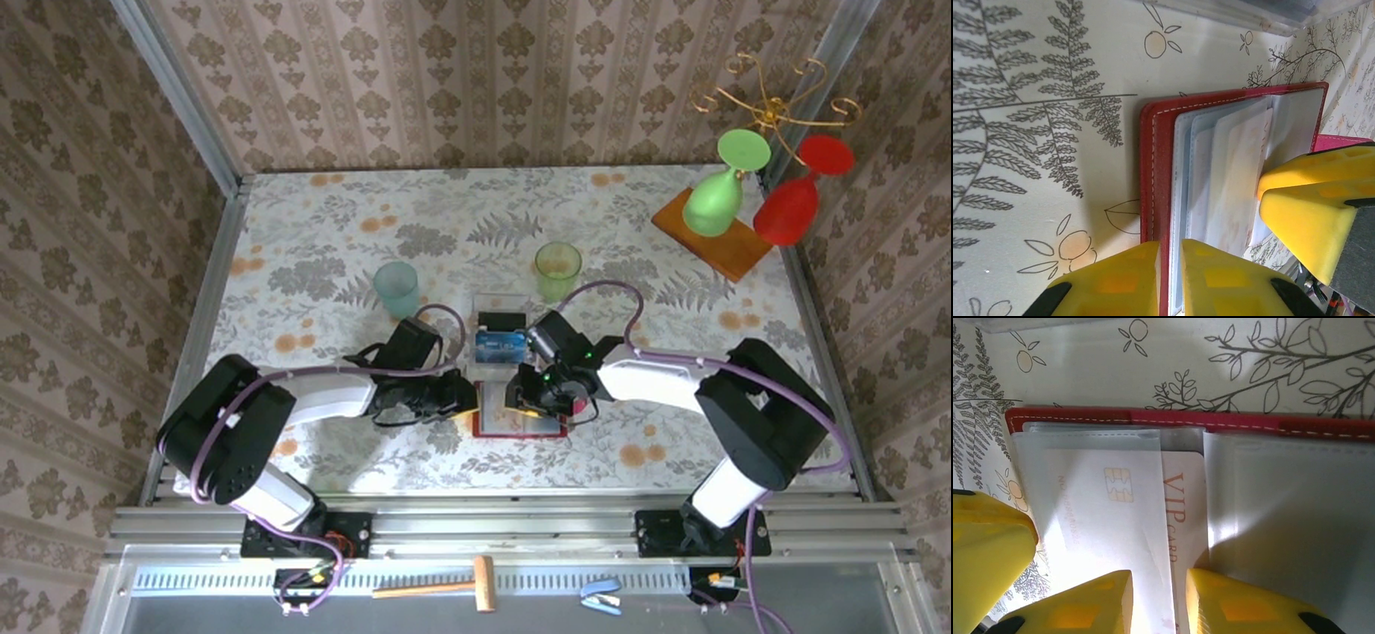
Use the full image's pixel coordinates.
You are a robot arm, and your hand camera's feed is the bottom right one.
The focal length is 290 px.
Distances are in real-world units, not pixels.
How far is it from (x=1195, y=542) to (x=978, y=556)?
0.076 meters

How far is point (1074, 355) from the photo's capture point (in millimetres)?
92

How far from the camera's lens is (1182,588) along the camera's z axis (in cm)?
10.4

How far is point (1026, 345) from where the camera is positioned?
0.332ft

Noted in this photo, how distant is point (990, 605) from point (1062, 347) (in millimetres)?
96

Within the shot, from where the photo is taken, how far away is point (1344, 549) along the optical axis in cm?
7.1

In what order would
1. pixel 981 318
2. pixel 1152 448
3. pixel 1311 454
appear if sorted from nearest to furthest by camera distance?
pixel 1311 454 → pixel 1152 448 → pixel 981 318

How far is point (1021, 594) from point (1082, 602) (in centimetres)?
15.3

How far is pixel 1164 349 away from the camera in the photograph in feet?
0.250

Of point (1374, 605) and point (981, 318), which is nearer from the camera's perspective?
point (1374, 605)

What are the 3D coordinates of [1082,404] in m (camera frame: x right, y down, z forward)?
(-0.028, -0.025, 0.098)

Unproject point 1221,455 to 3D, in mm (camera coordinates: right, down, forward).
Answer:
(15, -5, 77)

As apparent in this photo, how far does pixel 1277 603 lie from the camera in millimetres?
68

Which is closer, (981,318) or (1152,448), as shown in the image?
(1152,448)

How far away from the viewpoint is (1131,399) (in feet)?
0.287

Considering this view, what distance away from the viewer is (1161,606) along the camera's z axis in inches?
4.45

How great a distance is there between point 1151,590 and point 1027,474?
72mm
